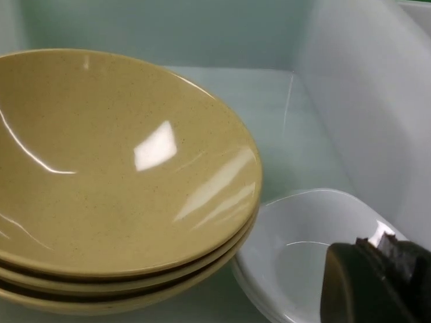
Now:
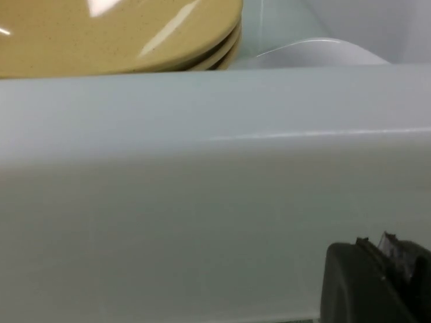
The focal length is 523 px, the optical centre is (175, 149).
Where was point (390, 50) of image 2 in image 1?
[389, 198]
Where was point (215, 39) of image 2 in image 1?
[233, 232]
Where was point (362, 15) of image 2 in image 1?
[368, 158]
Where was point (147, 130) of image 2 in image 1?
out of view
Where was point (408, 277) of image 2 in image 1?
on the gripper
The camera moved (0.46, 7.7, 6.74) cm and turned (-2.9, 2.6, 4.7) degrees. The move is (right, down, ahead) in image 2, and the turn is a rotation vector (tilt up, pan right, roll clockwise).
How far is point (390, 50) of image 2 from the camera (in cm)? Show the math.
In image 1: (389, 198)
Lens distortion: small
Corrected for the turn = (389, 198) rotated by (2.9, -2.6, -4.7) degrees = (363, 154)
Parallax in y = 154 - 50 = 104 px
Pixels from centre = 154 - 149 = 5 px
Depth = (focal length * move down - pixels from centre * move ahead) / parallax = (523 * 7.7 - 5 * 6.74) / 104 = (4027.1 - 33.7) / 104 = 3993.4 / 104 = 38.4 cm
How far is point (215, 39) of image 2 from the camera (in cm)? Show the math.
In image 1: (233, 232)
Lens distortion: small
Corrected for the turn = (233, 232) rotated by (2.9, -2.6, -4.7) degrees = (214, 201)
Parallax in y = 201 - 39 = 162 px
Pixels from centre = 201 - 149 = 52 px
Depth = (focal length * move down - pixels from centre * move ahead) / parallax = (523 * 7.7 - 52 * 6.74) / 162 = (4027.1 - 350.48) / 162 = 3676.62 / 162 = 22.7 cm
